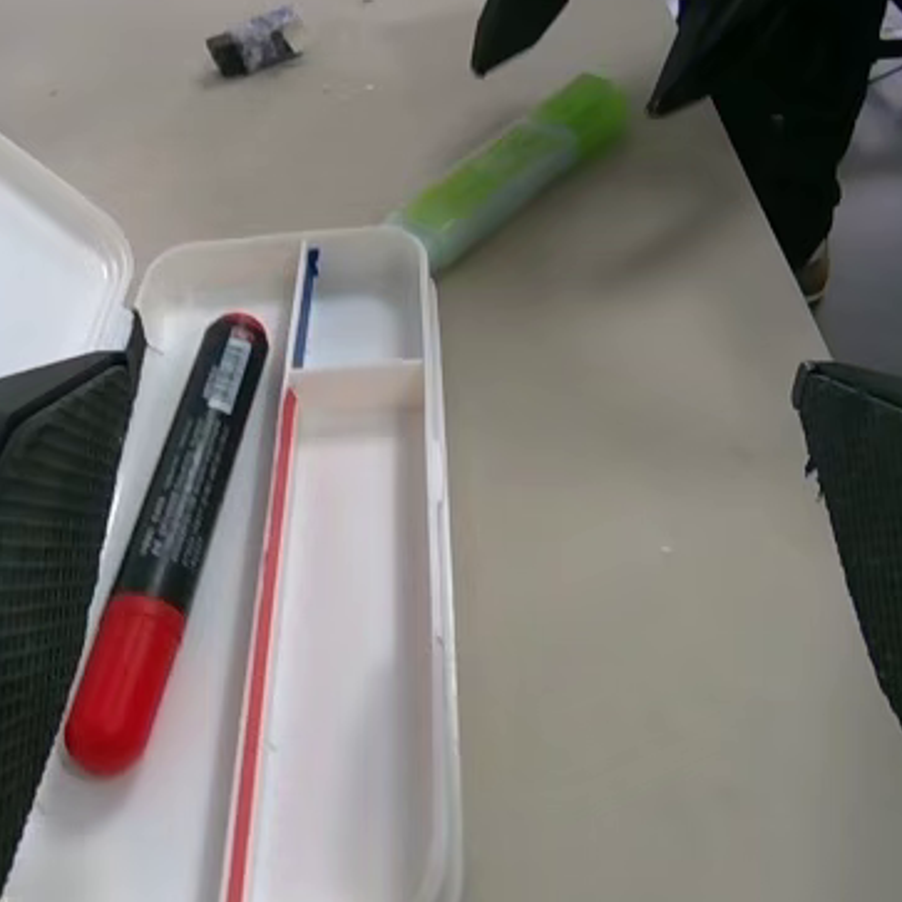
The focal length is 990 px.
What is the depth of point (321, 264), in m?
0.286
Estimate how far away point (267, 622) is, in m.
0.199
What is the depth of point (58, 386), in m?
0.085
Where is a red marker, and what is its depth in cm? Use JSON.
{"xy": [150, 597], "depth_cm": 19.4}
